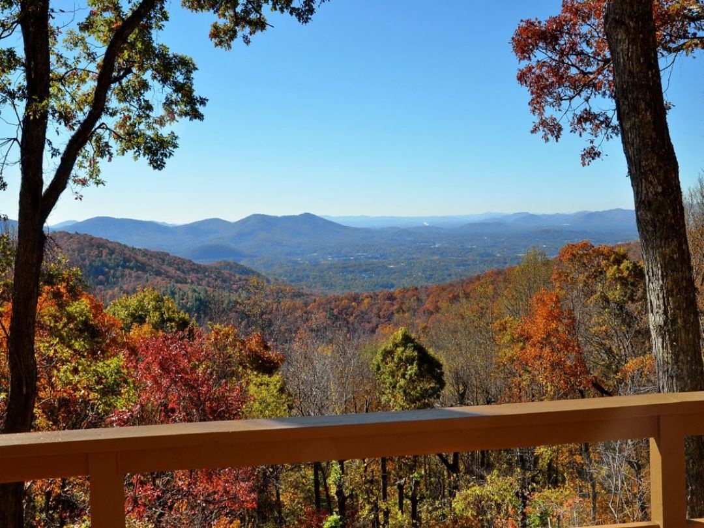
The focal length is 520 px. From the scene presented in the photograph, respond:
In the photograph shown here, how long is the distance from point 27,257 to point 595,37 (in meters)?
5.81

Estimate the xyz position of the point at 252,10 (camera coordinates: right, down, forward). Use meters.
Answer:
(-1.07, -2.73, 5.55)

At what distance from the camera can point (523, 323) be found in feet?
70.0

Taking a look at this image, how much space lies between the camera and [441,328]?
30859 mm

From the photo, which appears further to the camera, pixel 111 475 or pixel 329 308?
pixel 329 308

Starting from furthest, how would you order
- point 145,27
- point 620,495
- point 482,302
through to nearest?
point 482,302 > point 620,495 > point 145,27

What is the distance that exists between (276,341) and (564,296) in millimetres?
14545

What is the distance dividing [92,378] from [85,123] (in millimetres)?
4558

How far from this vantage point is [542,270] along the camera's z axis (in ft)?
85.0

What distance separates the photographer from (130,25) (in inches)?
202

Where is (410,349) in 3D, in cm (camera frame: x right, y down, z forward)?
(185, 267, 1616)

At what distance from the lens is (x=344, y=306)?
40.6m

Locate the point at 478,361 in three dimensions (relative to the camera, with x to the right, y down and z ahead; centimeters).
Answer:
(593, 456, 2411)

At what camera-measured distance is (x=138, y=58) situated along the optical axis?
5.68m

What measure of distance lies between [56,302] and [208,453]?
25.4 ft

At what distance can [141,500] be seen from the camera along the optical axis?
6.92 metres

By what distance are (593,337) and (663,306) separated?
712 inches

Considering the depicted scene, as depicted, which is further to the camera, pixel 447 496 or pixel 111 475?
pixel 447 496

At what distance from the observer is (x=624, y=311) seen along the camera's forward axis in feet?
57.4

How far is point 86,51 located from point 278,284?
37.5 m

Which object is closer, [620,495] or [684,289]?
[684,289]

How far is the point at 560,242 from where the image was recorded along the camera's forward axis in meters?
51.1

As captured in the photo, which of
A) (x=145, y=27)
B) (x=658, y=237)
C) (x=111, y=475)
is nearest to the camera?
(x=111, y=475)
